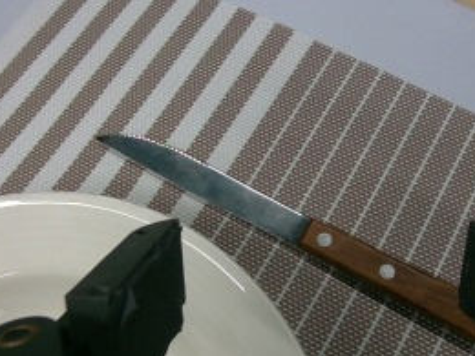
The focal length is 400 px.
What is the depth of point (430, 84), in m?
0.19
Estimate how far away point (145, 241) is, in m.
0.08
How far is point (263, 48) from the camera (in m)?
0.20
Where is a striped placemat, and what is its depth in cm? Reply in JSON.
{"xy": [181, 72], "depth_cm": 20.0}
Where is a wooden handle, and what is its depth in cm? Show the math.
Location: (333, 245)
Endpoints: (396, 297), (412, 268)
Span in the image = √((412 − 396)² + (297 − 268)²) = 33 px
Real span ≈ 1.3 cm
Distance from the camera = focal length × real span / span in the image = 400 × 1.3 / 33 = 15.8 cm
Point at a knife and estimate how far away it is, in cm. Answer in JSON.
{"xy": [421, 291], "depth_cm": 15.2}
